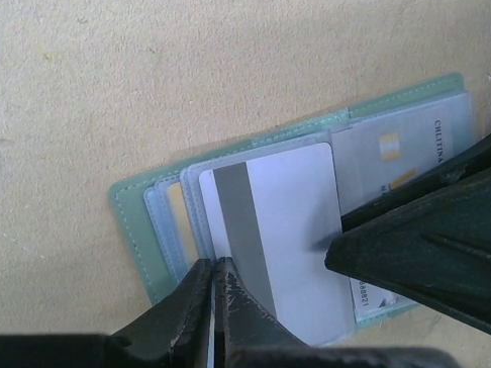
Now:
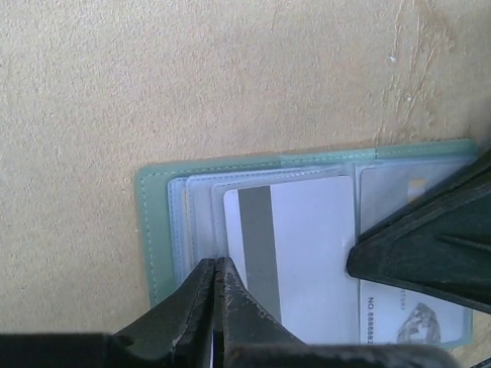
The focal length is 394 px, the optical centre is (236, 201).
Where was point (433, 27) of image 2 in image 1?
out of view
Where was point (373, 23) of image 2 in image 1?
[477, 43]
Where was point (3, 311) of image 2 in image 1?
[122, 281]
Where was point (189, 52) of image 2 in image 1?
[316, 55]
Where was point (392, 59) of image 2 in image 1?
[489, 78]
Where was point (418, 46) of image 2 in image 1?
out of view
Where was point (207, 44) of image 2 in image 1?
[332, 50]
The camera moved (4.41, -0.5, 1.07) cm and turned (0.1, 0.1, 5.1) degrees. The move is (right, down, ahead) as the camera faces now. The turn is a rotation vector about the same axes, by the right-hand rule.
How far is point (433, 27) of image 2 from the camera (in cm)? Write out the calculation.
In image 1: out of view, so can't triangulate
Estimated depth ≈ 17.5 cm
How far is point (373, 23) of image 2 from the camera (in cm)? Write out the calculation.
In image 1: (477, 43)
Lens distortion: small
Corrected for the turn = (477, 43) rotated by (-0.1, -0.1, -5.1) degrees = (461, 23)
Parallax in x = 461 − 373 = 88 px
Pixels from centre = 461 − 236 = 225 px
Depth = (focal length × move right − pixels from centre × move ahead) ÷ parallax = (394 × 4.41 − 225 × 1.07) ÷ 88 = (1737.54 − 240.75) ÷ 88 = 1496.79 ÷ 88 = 17.0 cm
